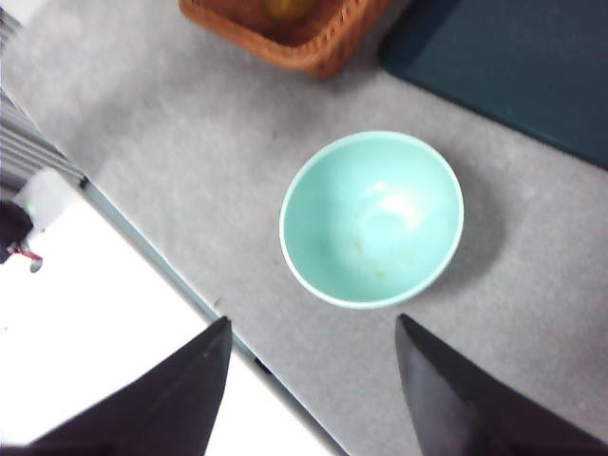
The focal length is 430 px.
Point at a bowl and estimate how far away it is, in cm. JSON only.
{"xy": [372, 209], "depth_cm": 33.5}
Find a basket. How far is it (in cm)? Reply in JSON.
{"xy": [315, 47], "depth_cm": 32.7}
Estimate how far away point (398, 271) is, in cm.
30.8
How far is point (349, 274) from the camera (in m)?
0.315
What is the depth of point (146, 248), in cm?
41.1
